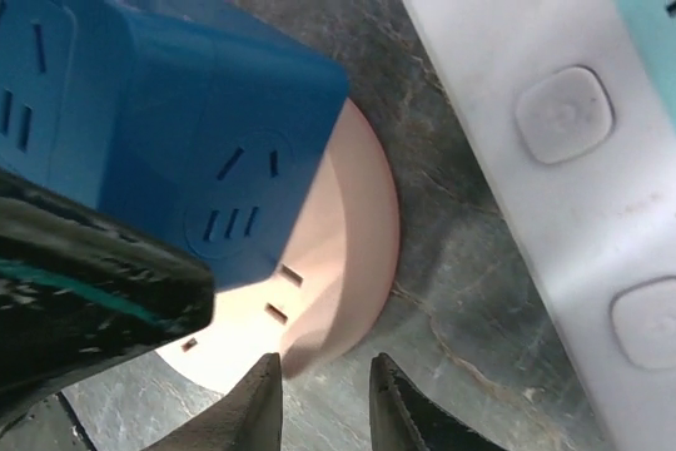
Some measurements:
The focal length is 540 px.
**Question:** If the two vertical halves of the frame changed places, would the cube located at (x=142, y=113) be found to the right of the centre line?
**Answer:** yes

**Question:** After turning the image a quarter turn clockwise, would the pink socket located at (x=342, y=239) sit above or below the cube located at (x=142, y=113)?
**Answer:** below

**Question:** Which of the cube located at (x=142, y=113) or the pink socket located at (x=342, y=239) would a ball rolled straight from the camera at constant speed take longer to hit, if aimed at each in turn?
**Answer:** the pink socket

